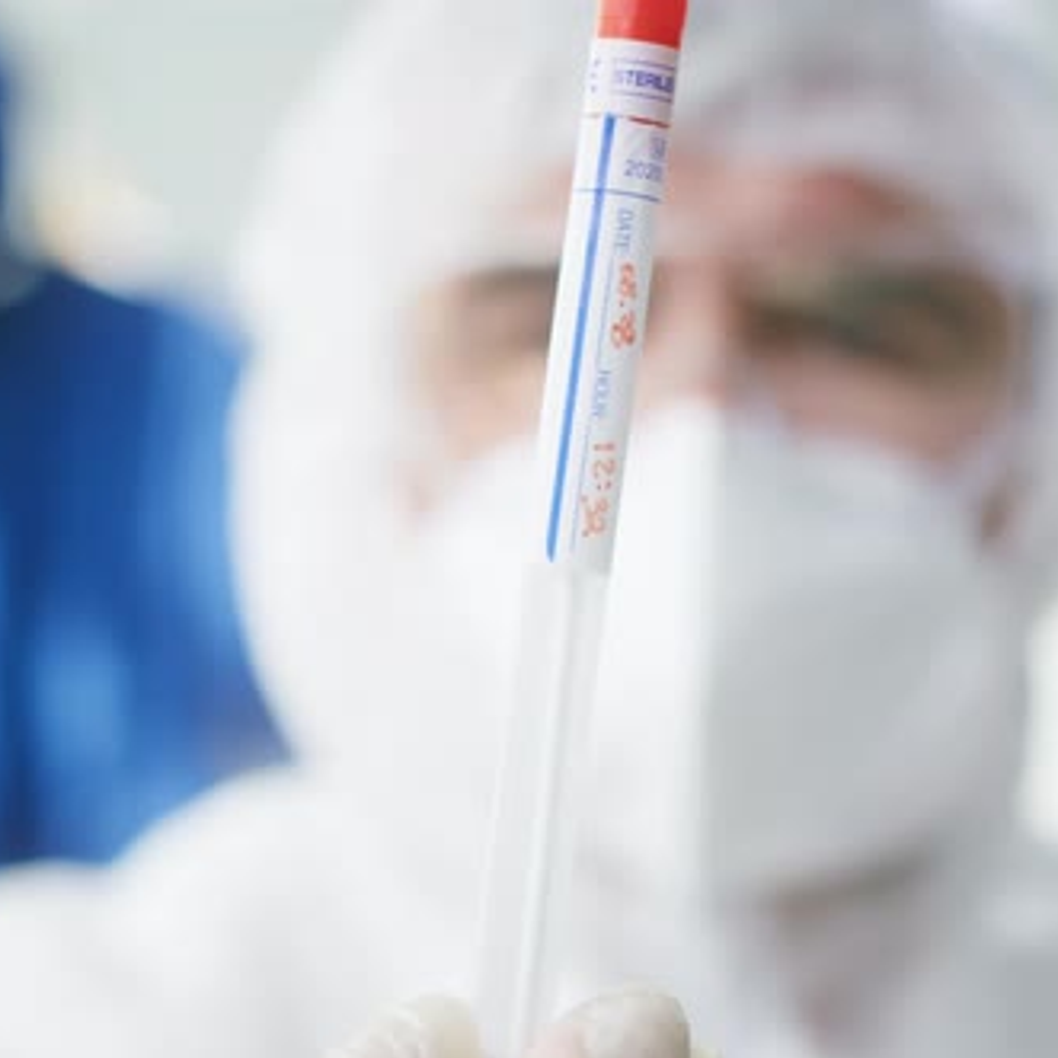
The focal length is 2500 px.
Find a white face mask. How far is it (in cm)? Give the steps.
Position in the image: (768, 656)
Edges: (455, 490), (1011, 791)
Apparent size = √((1011 - 455)² + (791 - 490)²) = 632 px
Physical size ≈ 14.6 cm
Distance from the camera = focal length × physical size / apparent size = 2500 × 14.6 / 632 = 57.8 cm
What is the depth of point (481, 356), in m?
0.616
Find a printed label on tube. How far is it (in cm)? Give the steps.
Position in the image: (605, 295)
Edges: (573, 564), (637, 46)
Apparent size = √((637 - 573)² + (564 - 46)²) = 522 px
Physical size ≈ 8.1 cm
Distance from the camera = focal length × physical size / apparent size = 2500 × 8.1 / 522 = 38.8 cm
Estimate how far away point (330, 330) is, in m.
0.627
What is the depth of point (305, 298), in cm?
62.9
